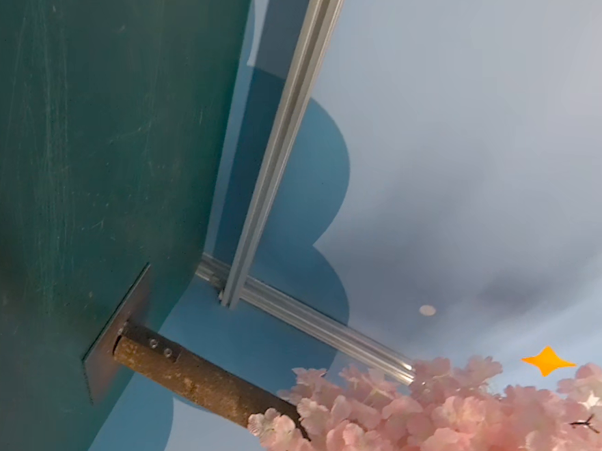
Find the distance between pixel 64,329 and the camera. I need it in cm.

36.6

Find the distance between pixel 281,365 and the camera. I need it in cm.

80.2

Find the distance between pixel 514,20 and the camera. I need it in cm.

48.6

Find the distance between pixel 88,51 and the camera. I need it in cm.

25.7

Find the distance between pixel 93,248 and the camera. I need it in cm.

36.3

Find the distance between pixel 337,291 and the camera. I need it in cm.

80.0

